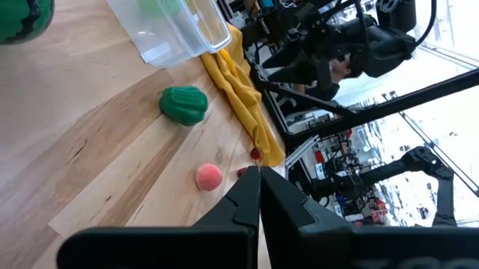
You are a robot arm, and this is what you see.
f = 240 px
Distance the end effector must still advance to draw even with the red ball at (208, 174)? Answer in a sentence.
The forward offset of the red ball at (208, 174) from the gripper's fingertips along the tool axis is 6.7 inches.

am I lined up on the yellow cloth at (228, 67) to within 1.1 inches
no

How much lateral travel brings the tool tip in line with the red ball at (208, 174)? Answer in a sentence.
With respect to the gripper tips, the lateral displacement of the red ball at (208, 174) is 2.0 inches left.

If the gripper moves 7 inches in the direction it points, is it still short of the yellow cloth at (228, 67), or not?
yes

